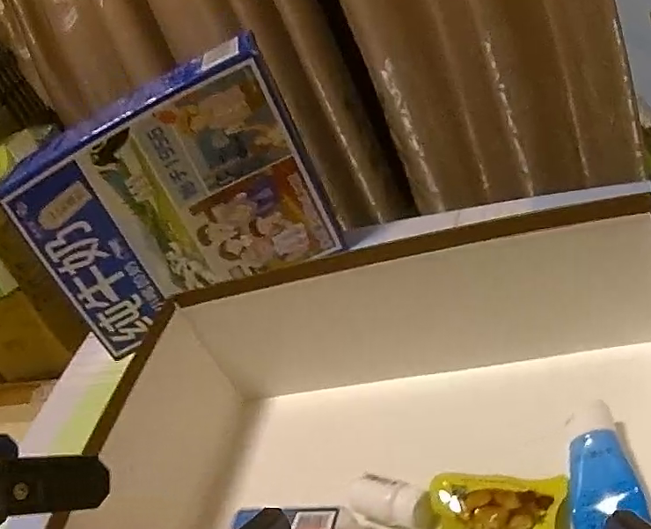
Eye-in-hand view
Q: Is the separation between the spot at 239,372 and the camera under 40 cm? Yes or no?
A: no
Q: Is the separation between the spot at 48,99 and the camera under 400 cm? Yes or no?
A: yes
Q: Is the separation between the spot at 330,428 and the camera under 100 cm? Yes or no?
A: yes
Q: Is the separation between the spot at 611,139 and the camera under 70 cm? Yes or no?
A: no
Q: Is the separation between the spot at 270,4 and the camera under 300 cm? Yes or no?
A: yes
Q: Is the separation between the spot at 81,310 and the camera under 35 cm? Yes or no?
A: no
